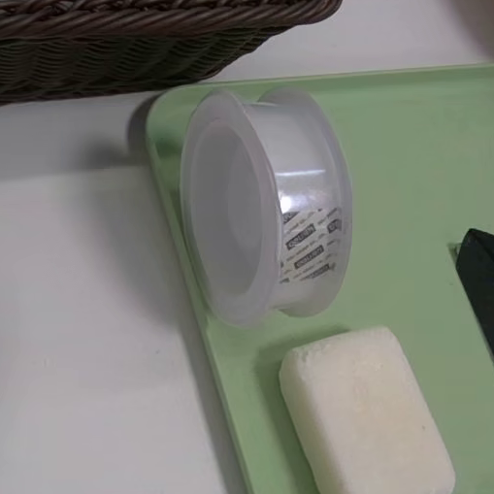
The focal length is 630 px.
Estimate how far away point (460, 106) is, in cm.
42.0
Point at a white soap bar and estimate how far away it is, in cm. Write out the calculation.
Pixel: (375, 447)
Opposite edges: (304, 449), (425, 402)
Size in pixels = sqrt((425 - 304)**2 + (449 - 402)**2) = 130 px
Actual size ~ 6.2 cm
Depth = focal length * actual size / size in pixels = 630 * 6.2 / 130 = 30.0 cm
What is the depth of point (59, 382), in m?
0.295
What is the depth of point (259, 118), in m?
0.258
